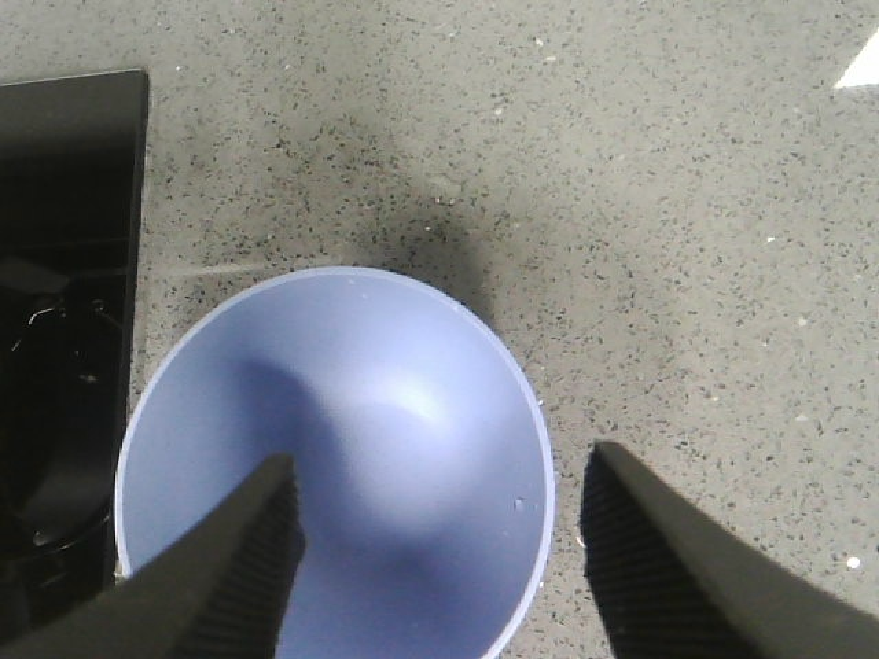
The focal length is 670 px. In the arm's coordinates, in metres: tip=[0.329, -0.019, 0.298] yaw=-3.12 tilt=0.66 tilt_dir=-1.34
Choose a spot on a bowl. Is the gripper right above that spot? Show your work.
Bowl: pixel (338, 460)
Where the gripper would land: (506, 503)
Offset right in the image ≈ -0.075 m
Offset up in the image ≈ 0.021 m
Image right, in the arm's axes = (cos(yaw), sin(yaw)) = (cos(-3.12), sin(-3.12)) = (-1.000, -0.022)
Image up, in the arm's axes = (-sin(yaw), cos(yaw)) = (0.022, -1.000)
Move = offset right · image right + offset up · image up = -0.075 · (-1.000, -0.022) + 0.021 · (0.022, -1.000) = (0.075, -0.019) m
Target = tip + move = (0.329, -0.019) + (0.075, -0.019) = (0.404, -0.038) m
Length of the move = √(0.075² + (-0.019)²) = 0.077 m
Lined up (within 0.02 m)? 0.077 ≥ 0.02, so no
